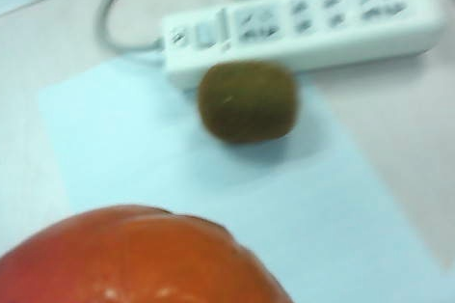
how wide the kiwi located at (247, 97) is, in millimetres? Roughly is fine. -> 66
What's the length of the vector from the kiwi located at (247, 97) to the white power strip located at (380, 17), in millimetres? Roughly is fine. -> 116
How far back from the lens is the kiwi located at (247, 97), in millimetres? Roughly is fine. -> 286
